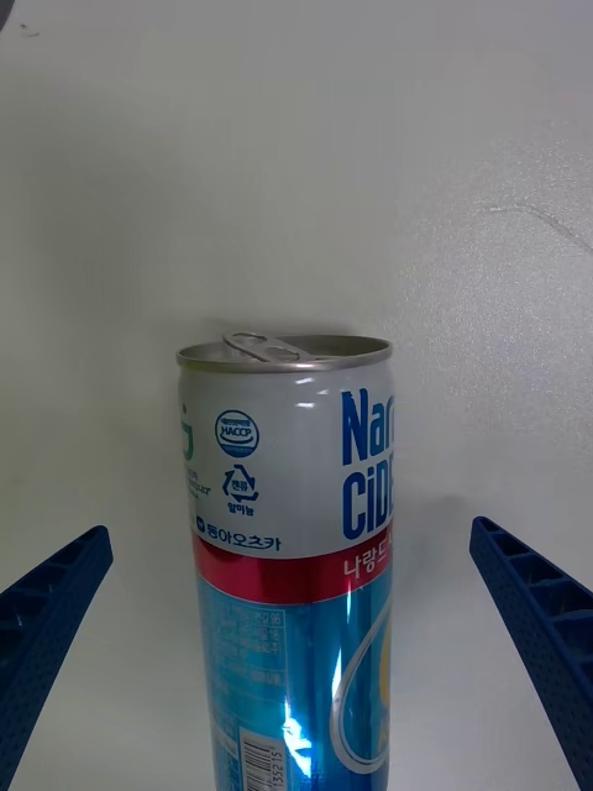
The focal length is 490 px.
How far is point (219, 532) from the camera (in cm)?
10.6
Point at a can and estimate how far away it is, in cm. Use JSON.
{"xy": [289, 473], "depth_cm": 9.8}
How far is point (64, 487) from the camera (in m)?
0.165
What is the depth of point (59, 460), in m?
0.162
